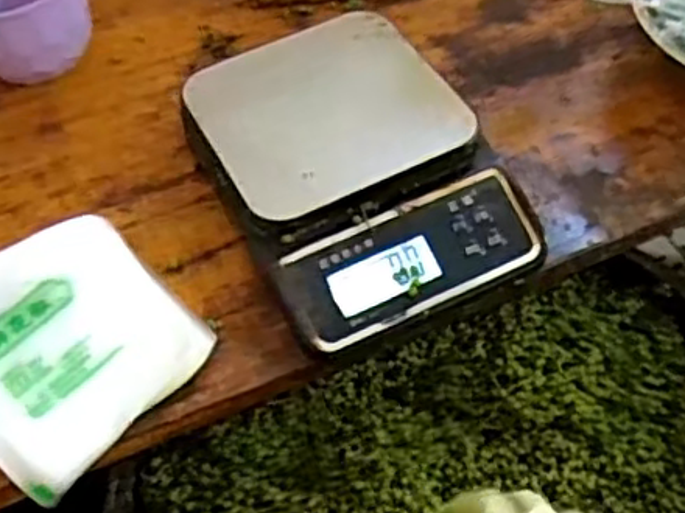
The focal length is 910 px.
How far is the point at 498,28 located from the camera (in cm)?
66.1

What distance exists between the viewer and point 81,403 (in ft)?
1.544

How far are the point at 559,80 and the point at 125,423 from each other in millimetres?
372

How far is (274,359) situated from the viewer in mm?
500

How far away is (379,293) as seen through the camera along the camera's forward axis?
1.641 ft

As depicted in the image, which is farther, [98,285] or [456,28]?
[456,28]

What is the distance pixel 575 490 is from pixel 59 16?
18.88 inches

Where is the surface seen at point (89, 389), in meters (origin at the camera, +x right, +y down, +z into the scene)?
(-0.130, 0.069, 0.475)

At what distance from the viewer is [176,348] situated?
0.483 metres

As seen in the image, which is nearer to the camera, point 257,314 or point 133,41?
point 257,314

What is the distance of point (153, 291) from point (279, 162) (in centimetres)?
10.2

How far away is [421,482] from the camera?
0.552 metres

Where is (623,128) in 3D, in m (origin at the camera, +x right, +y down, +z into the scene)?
(0.181, -0.083, 0.583)

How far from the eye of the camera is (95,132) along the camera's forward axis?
630mm

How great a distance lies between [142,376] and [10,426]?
0.070 metres

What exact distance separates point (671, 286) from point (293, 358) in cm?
28.7

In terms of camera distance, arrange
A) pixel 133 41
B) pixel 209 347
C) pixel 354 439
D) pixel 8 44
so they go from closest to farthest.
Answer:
pixel 209 347
pixel 354 439
pixel 8 44
pixel 133 41

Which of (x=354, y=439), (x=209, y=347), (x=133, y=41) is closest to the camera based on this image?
(x=209, y=347)

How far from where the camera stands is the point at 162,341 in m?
0.486

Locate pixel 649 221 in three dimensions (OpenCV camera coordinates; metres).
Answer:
(0.180, -0.020, 0.529)

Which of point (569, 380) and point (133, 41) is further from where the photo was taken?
point (133, 41)

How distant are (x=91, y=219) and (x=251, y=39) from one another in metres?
0.201

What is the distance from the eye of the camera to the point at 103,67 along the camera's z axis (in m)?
0.675
